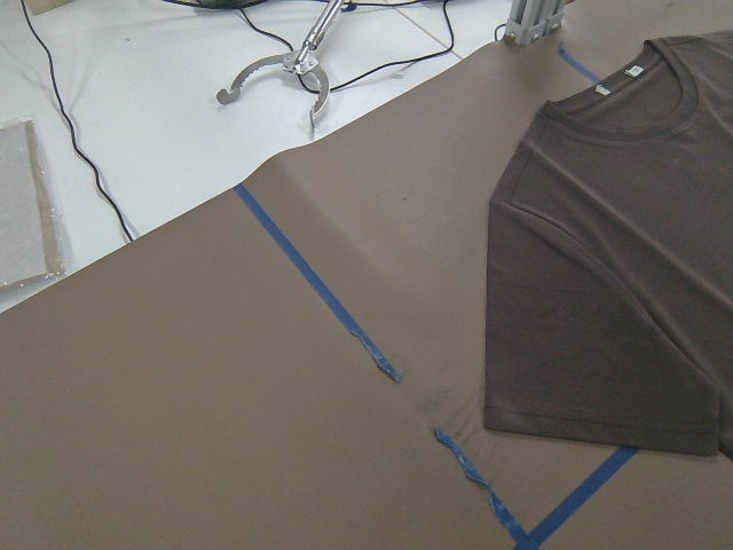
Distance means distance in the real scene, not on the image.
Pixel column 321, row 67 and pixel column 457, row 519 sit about 631 millimeters from each other.
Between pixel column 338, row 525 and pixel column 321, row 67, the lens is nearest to pixel column 338, row 525.
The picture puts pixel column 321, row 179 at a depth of 525 millimeters.
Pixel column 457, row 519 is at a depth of 368 millimeters.
